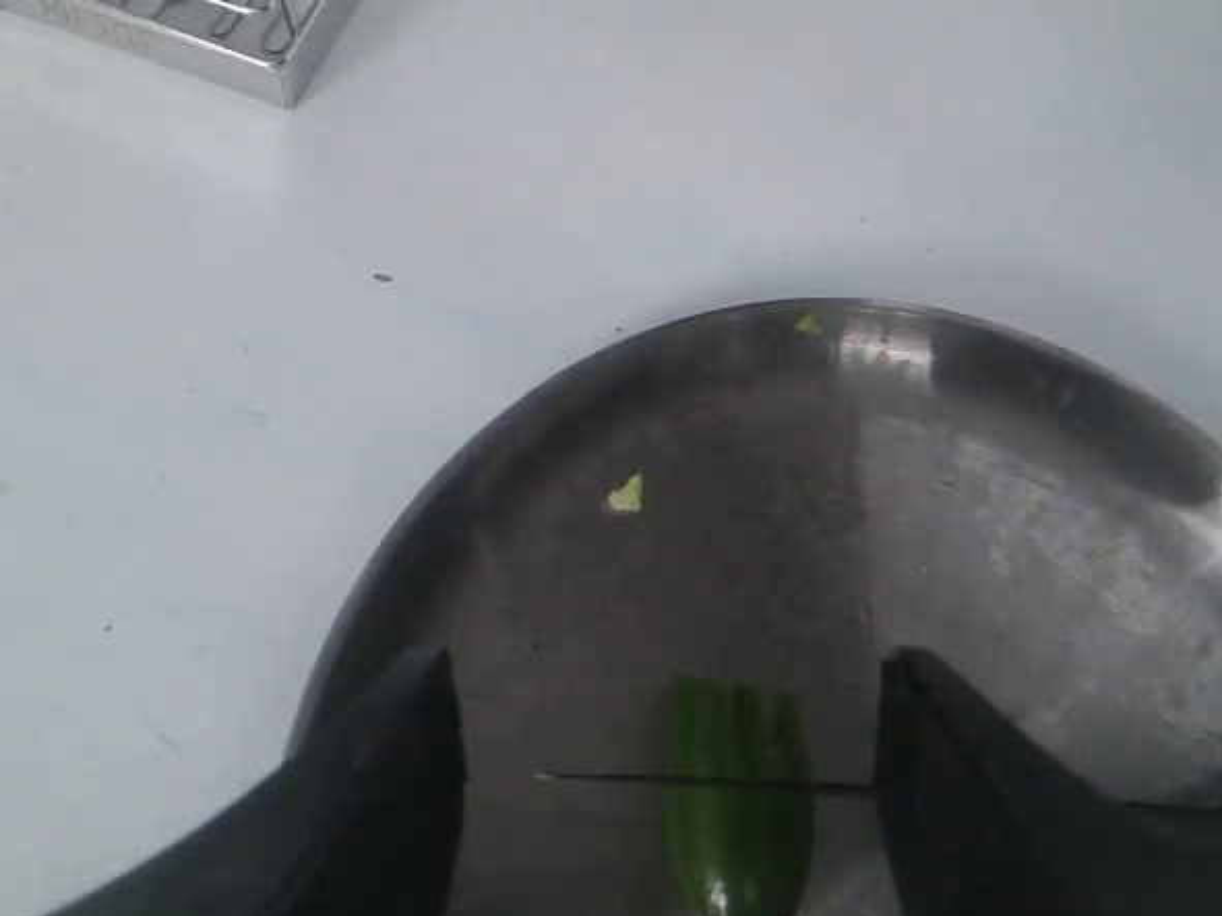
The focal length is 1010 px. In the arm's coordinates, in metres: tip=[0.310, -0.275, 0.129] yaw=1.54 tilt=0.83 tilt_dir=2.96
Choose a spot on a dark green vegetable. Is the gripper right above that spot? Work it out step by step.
Dark green vegetable: at (739, 817)
Where the gripper would land: (579, 830)
Offset right in the picture: about 0.029 m
Offset up in the picture: about 0.001 m
Picture right, in the arm's axes = (cos(yaw), sin(yaw)) = (cos(1.54), sin(1.54)) = (0.031, 1.000)
Picture up, in the arm's axes = (-sin(yaw), cos(yaw)) = (-1.000, 0.031)
Move = offset right * picture right + offset up * picture up = 0.029 * (0.031, 1.000) + 0.001 * (-1.000, 0.031) = (0.000, 0.029) m
Target = tip + move = (0.310, -0.275) + (0.000, 0.029) = (0.310, -0.246) m
Distance to move = sqrt(0.000^2 + 0.029^2) = 0.029 m
Lined up (within 0.02 m)? 0.029 >= 0.02, so no
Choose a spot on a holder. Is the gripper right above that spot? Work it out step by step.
Holder: at (207, 32)
Where the gripper would land: (579, 830)
Offset right in the picture: about -0.110 m
Offset up in the picture: about 0.202 m
Picture right, in the arm's axes = (cos(yaw), sin(yaw)) = (cos(1.54), sin(1.54)) = (0.031, 1.000)
Picture up, in the arm's axes = (-sin(yaw), cos(yaw)) = (-1.000, 0.031)
Move = offset right * picture right + offset up * picture up = -0.110 * (0.031, 1.000) + 0.202 * (-1.000, 0.031) = (-0.205, -0.104) m
Target = tip + move = (0.310, -0.275) + (-0.205, -0.104) = (0.105, -0.379) m
Distance to move = sqrt((-0.205)^2 + (-0.104)^2) = 0.230 m
Lined up (within 0.02 m)? 0.230 >= 0.02, so no
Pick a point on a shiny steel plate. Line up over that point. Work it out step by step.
Shiny steel plate: at (1014, 476)
Where the gripper would land: (579, 830)
Offset right in the picture: about 0.110 m
Offset up in the picture: about 0.089 m
Picture right, in the arm's axes = (cos(yaw), sin(yaw)) = (cos(1.54), sin(1.54)) = (0.031, 1.000)
Picture up, in the arm's axes = (-sin(yaw), cos(yaw)) = (-1.000, 0.031)
Move = offset right * picture right + offset up * picture up = 0.110 * (0.031, 1.000) + 0.089 * (-1.000, 0.031) = (-0.086, 0.113) m
Target = tip + move = (0.310, -0.275) + (-0.086, 0.113) = (0.224, -0.162) m
Distance to move = sqrt((-0.086)^2 + 0.113^2) = 0.142 m
Lined up to begin with (within 0.02 m)? 0.142 >= 0.02, so no
